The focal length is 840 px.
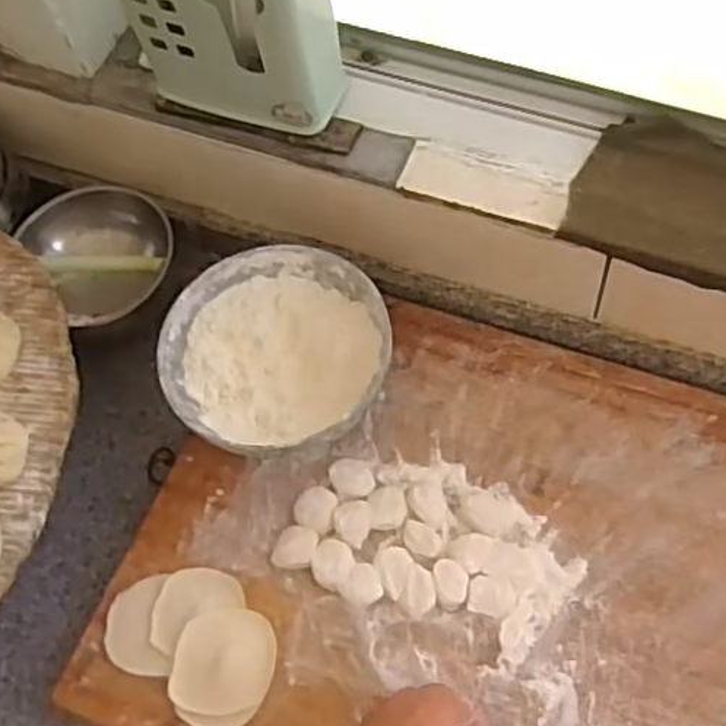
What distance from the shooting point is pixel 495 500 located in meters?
0.625

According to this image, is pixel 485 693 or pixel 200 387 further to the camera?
pixel 200 387

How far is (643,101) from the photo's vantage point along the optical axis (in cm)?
61.2

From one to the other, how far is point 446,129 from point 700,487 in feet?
1.084

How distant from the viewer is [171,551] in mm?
646

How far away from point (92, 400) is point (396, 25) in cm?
40.3

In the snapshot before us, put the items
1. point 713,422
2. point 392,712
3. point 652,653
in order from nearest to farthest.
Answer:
point 392,712
point 652,653
point 713,422

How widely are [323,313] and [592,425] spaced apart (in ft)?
0.756

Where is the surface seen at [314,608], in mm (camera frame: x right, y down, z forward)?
(-34, 179, 613)

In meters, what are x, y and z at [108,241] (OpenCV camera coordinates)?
(-0.223, -0.106, 0.778)

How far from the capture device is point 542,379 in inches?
26.34

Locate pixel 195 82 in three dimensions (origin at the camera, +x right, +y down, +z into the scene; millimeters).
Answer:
(-119, -202, 634)

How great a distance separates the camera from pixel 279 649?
0.601m

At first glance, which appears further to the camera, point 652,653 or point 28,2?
point 28,2

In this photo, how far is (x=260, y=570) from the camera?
24.76 inches

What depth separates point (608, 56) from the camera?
24.69 inches

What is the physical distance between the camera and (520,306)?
68.2 centimetres

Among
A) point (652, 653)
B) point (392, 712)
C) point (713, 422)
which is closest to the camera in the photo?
point (392, 712)

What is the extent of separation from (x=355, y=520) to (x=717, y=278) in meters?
0.312

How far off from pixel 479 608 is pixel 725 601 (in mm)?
175

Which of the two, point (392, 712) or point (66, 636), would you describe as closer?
point (392, 712)

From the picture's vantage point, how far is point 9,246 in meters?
0.670

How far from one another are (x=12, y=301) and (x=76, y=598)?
0.230 metres
